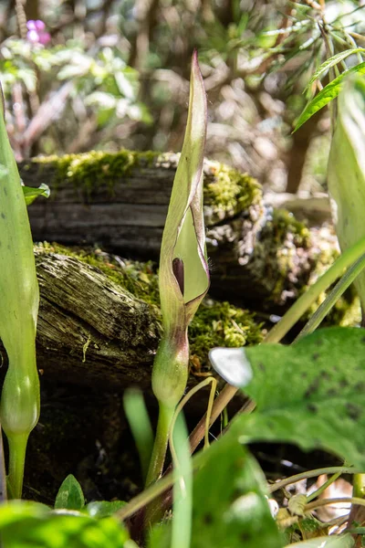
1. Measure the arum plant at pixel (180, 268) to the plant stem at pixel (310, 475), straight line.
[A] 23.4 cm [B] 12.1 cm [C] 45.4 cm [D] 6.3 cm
[B]
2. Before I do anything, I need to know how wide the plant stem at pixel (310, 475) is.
0.3 cm
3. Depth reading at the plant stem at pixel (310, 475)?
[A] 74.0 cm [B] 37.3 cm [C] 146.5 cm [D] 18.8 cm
[B]
